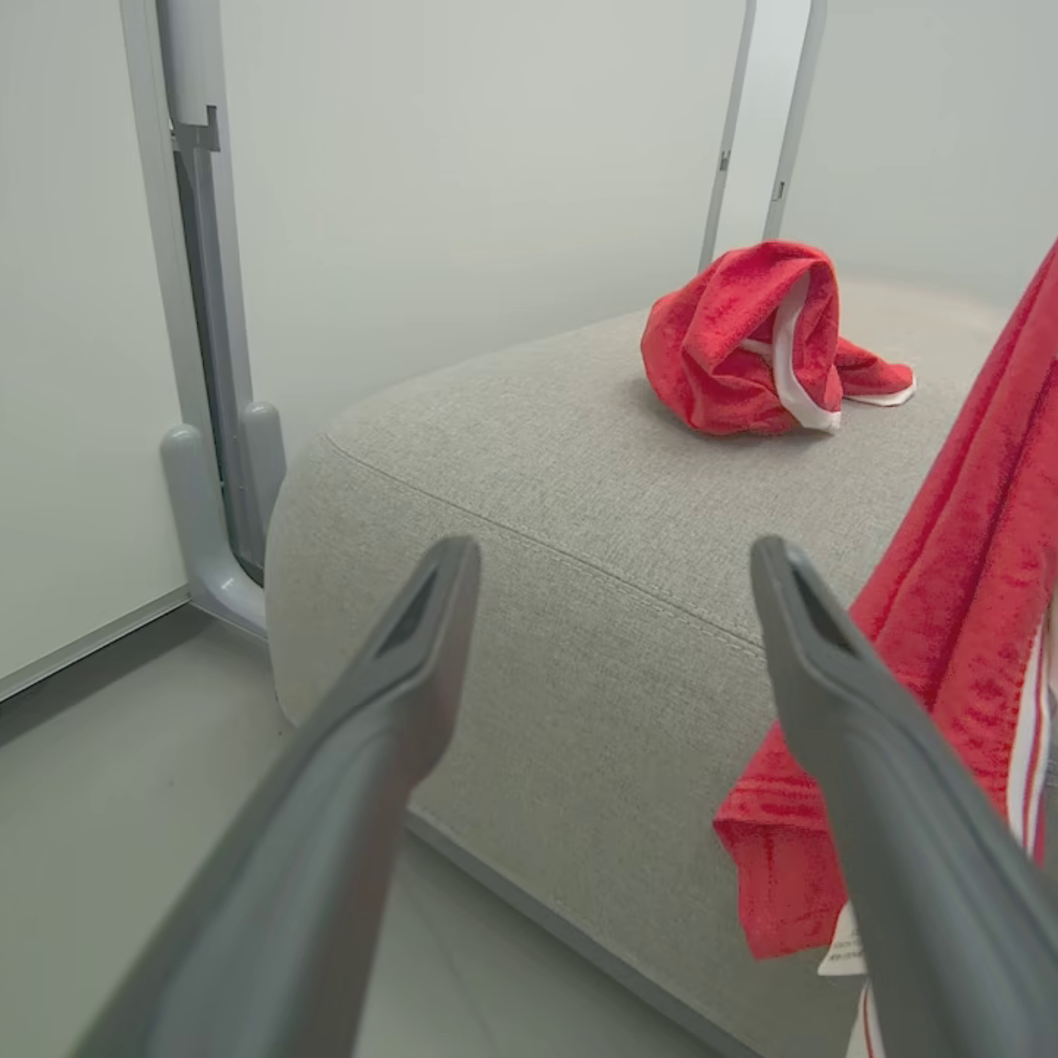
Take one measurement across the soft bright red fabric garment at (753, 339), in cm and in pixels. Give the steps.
Real size ≈ 11.1 cm
Edges: (705, 271), (816, 428)
Size in pixels = √((816 − 705)² + (428 − 271)²) = 192 px
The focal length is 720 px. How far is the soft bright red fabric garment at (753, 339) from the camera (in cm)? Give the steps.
Distance = focal length × real size ÷ size in pixels = 720 × 11.1 ÷ 192 = 41.6 cm
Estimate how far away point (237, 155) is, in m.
0.597
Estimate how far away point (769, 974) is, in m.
0.345
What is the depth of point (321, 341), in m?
0.743
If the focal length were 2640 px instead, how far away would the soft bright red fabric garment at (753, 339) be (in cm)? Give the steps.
Distance = focal length × real size ÷ size in pixels = 2640 × 11.1 ÷ 192 = 152.6 cm
